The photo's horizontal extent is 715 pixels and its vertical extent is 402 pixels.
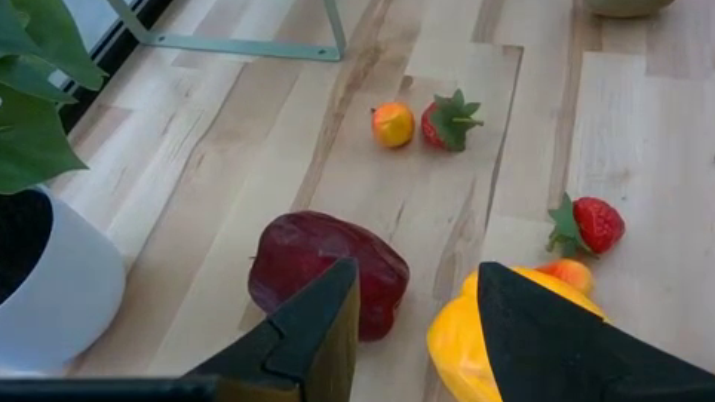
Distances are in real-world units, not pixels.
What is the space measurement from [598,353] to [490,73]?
0.33 m

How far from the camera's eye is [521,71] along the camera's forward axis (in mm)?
358

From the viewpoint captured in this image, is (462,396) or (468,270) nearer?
(462,396)

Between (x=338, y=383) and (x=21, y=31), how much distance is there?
0.20 meters

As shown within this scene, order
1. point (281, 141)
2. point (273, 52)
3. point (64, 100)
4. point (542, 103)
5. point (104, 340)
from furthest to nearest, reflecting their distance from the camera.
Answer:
1. point (273, 52)
2. point (281, 141)
3. point (542, 103)
4. point (104, 340)
5. point (64, 100)

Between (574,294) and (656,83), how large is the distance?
208 millimetres

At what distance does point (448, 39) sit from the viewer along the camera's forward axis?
0.39 metres

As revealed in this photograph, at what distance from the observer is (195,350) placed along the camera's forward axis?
29.1 cm

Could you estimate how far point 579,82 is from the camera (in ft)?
1.12

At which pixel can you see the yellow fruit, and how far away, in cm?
[466, 350], 20.1 cm

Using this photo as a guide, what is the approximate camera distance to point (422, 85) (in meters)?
0.37

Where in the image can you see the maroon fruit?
[297,248]

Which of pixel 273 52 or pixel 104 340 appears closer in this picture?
pixel 104 340

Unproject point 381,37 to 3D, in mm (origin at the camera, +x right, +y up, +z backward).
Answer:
(21, 139, -408)

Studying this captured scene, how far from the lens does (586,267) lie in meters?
0.27

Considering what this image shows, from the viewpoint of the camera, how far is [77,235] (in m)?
0.28

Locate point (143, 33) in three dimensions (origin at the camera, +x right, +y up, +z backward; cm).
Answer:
(-20.5, 16.0, -46.3)

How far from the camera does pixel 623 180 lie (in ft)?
0.96

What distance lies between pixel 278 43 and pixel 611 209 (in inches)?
12.13
